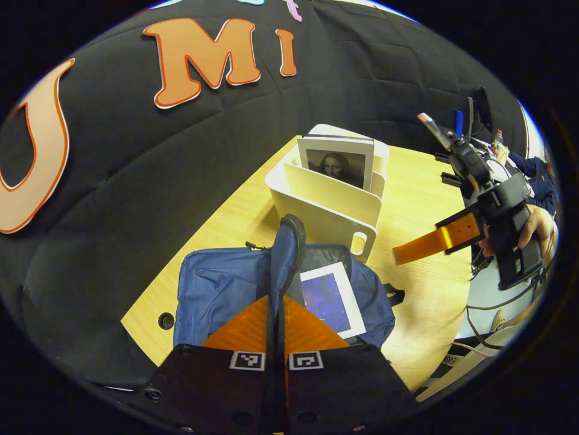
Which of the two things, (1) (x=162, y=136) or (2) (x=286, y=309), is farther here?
(1) (x=162, y=136)

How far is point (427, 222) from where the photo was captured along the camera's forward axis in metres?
0.469

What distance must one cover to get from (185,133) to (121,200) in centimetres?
22.8

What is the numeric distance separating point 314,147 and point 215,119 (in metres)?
0.283

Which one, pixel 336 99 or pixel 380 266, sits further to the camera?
pixel 336 99

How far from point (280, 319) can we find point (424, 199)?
64.5 centimetres

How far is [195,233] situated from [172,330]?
337mm

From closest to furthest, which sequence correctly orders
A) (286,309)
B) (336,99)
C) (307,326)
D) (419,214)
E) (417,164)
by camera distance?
(307,326) < (286,309) < (419,214) < (417,164) < (336,99)

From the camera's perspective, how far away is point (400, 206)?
525mm

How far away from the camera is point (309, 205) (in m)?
0.355

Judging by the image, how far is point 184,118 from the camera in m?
0.340

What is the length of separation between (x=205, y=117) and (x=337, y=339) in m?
0.532

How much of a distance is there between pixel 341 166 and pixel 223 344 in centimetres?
41.2

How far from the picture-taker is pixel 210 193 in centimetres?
54.0

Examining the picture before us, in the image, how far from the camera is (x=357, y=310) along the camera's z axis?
0.298 meters

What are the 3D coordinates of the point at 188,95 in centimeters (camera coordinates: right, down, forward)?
(-21.6, -31.7, 30.6)

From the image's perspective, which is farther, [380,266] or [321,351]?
[380,266]

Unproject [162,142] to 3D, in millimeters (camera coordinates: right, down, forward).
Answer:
(-269, -187, 322)

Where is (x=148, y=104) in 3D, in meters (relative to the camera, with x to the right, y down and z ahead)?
(-0.265, -0.257, 0.237)

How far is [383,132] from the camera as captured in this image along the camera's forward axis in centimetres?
114.8

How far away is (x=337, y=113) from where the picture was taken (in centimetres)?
94.8

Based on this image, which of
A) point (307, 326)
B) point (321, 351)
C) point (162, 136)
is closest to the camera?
point (321, 351)

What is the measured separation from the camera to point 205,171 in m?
0.487
